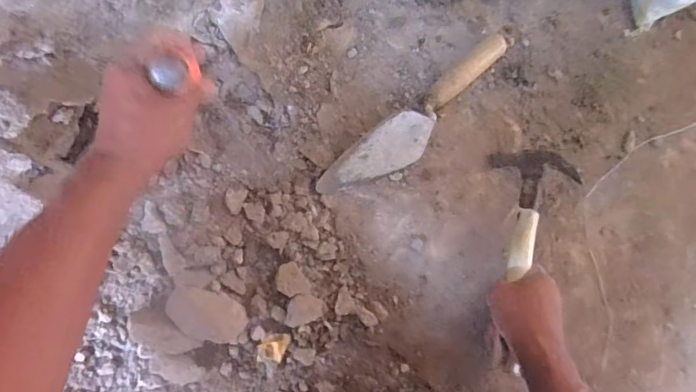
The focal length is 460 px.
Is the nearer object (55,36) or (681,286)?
(55,36)

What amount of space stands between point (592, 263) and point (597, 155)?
148mm

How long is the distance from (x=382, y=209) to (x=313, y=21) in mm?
243

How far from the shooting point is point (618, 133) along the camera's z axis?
627mm

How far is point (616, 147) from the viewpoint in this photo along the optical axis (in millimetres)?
625

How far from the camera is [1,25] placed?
358 mm

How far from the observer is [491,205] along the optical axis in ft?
1.960

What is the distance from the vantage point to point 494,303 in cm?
49.8

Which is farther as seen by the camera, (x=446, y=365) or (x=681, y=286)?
(x=681, y=286)

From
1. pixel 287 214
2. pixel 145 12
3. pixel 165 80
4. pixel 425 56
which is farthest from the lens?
pixel 425 56

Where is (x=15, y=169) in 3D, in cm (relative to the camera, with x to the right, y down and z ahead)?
(-29.4, -2.3, 40.7)

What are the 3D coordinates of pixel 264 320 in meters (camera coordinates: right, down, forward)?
(-0.101, 0.150, 0.557)

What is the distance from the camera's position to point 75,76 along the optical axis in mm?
444

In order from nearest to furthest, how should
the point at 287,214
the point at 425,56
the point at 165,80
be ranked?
the point at 165,80 < the point at 287,214 < the point at 425,56

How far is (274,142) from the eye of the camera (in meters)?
0.559

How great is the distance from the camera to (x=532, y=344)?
0.448 metres

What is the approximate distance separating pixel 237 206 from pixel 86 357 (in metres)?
0.243

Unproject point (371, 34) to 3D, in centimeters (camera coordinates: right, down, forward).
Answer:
(2.9, -20.3, 58.1)

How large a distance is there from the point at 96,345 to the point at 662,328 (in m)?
0.705

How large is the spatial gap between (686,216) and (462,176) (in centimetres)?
32.2

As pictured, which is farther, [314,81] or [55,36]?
[314,81]

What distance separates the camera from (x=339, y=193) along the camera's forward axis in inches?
22.28

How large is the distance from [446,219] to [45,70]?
0.458 metres
